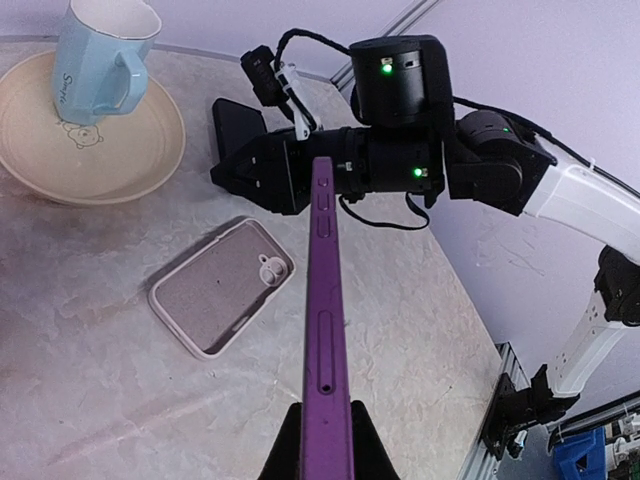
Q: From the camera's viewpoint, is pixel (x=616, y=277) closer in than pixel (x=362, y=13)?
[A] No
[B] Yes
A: [B]
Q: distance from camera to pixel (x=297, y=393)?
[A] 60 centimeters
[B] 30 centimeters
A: [B]
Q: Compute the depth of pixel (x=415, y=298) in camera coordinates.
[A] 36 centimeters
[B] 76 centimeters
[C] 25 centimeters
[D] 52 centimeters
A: [D]
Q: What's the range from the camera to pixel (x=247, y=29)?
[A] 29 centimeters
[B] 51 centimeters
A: [B]
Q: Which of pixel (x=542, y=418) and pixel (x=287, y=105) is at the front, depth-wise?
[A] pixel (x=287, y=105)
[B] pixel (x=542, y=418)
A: [A]
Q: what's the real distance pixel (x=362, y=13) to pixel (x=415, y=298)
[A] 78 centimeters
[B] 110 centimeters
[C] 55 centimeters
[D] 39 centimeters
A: [C]
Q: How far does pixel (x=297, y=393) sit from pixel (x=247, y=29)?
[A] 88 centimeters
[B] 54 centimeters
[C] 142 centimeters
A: [B]
